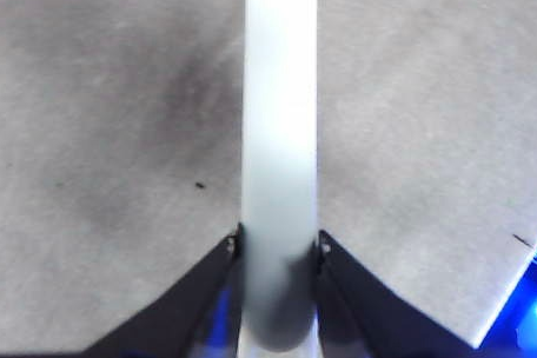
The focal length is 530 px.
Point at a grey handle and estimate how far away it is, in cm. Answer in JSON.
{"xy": [279, 93], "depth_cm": 11.7}
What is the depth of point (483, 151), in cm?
25.7
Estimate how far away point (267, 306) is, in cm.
12.0
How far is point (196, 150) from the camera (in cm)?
28.0
